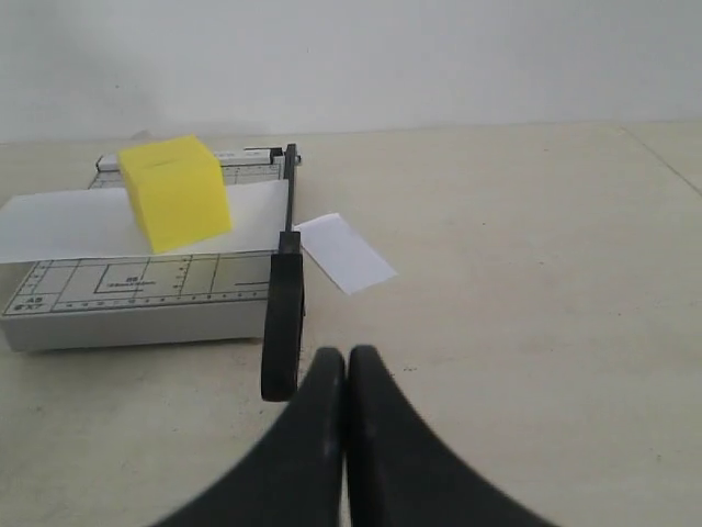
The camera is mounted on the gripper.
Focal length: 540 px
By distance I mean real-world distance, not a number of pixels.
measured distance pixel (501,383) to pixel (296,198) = 28.3 cm
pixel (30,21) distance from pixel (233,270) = 41.7 cm
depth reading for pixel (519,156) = 60.7 cm
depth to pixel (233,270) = 38.5 cm
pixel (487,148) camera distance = 62.5 cm
